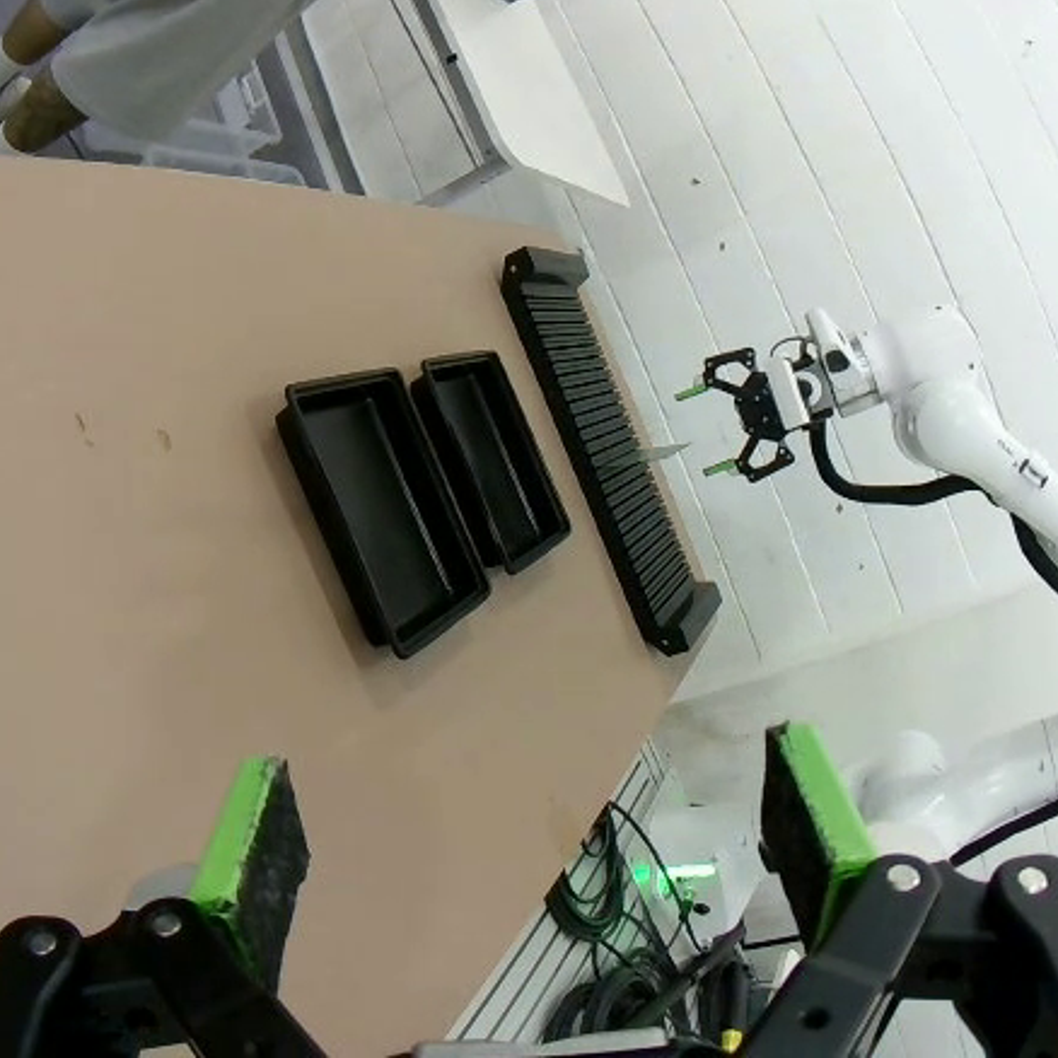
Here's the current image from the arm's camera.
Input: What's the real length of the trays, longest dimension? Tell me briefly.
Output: Judging from the image, the trays is about 19.2 centimetres long.
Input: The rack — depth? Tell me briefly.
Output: The rack appears at a camera distance of 99.1 centimetres.
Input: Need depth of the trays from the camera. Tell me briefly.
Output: In camera coordinates, the trays has a depth of 61.8 centimetres.
